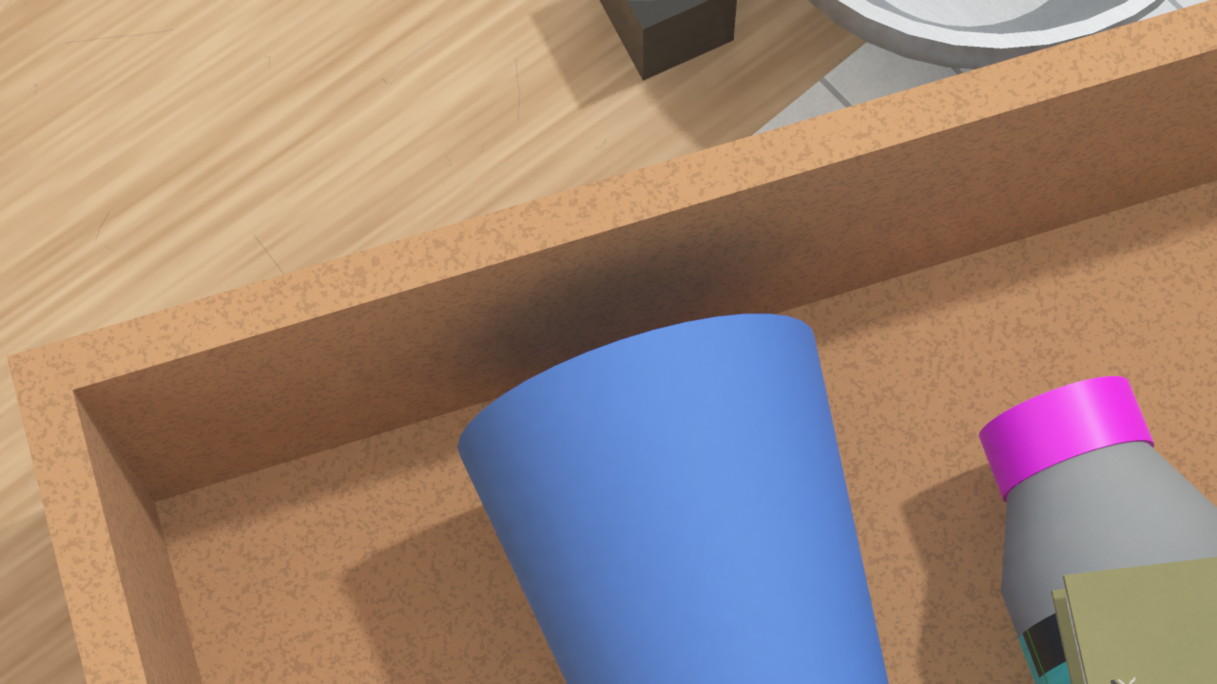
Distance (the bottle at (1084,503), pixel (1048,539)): 0.009 m
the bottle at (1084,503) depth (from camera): 0.427 m
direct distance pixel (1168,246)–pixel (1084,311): 0.023 m
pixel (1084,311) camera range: 0.480 m
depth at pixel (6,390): 0.483 m
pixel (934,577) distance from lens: 0.463 m
